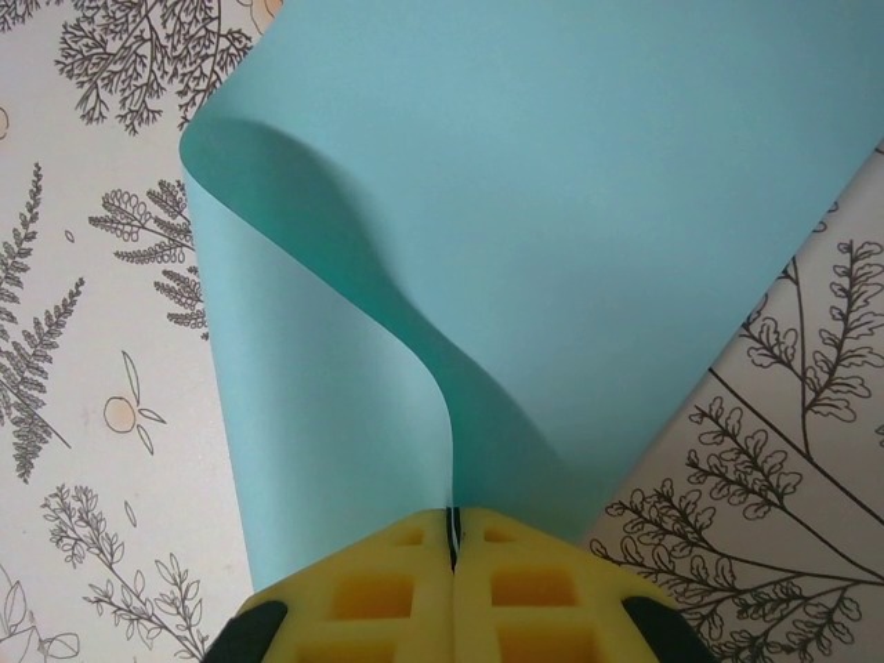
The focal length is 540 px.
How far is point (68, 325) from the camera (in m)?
0.119
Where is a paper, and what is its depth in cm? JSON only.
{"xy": [489, 224], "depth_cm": 9.1}
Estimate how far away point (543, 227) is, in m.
0.089
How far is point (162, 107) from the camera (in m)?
0.110
